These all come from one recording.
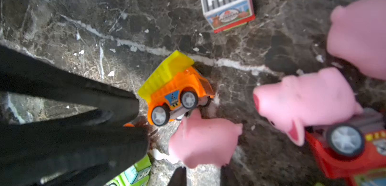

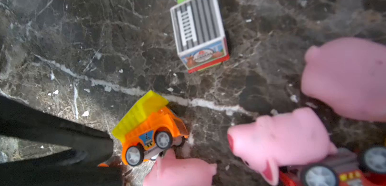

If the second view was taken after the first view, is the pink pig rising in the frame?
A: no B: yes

A

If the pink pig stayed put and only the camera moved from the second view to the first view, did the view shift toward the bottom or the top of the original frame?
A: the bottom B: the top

A

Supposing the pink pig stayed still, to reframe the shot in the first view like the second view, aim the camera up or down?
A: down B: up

B

